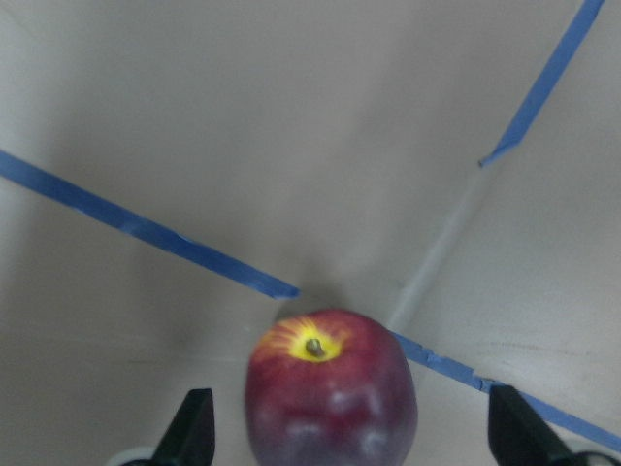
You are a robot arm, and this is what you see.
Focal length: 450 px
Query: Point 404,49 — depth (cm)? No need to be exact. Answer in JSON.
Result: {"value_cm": 22}
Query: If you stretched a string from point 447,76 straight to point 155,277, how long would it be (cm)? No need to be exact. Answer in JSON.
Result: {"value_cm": 18}
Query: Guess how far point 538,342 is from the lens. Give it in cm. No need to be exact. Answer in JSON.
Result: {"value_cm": 28}
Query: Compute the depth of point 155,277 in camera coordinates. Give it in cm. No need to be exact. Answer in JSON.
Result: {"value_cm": 24}
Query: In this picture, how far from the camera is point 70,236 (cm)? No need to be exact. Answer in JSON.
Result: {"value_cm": 23}
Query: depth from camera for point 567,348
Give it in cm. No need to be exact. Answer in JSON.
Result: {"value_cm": 29}
